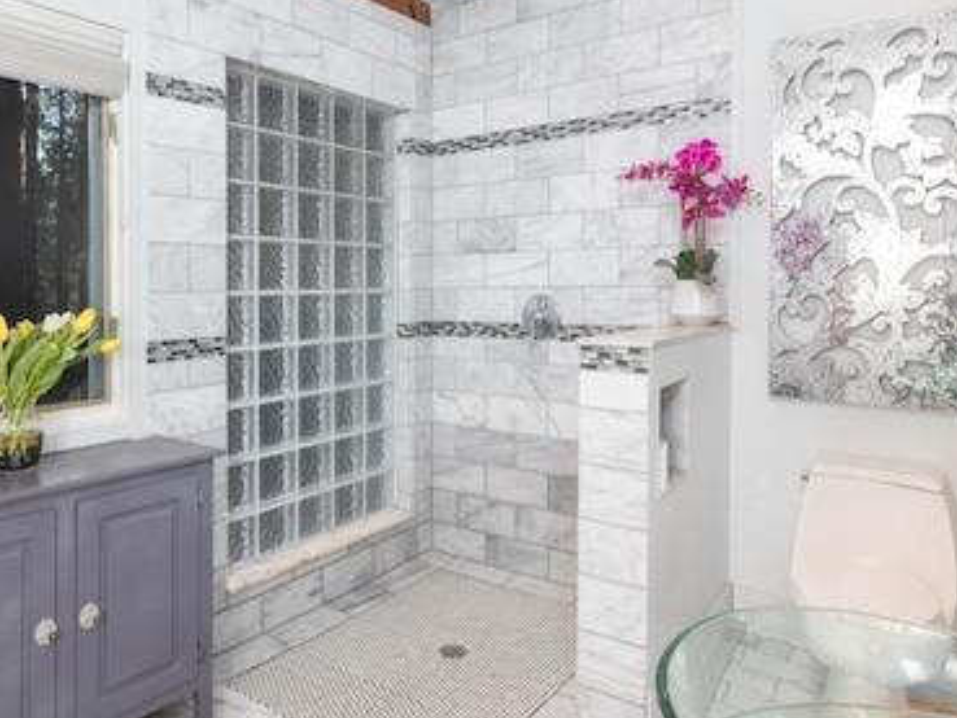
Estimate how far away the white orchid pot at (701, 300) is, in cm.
280.5
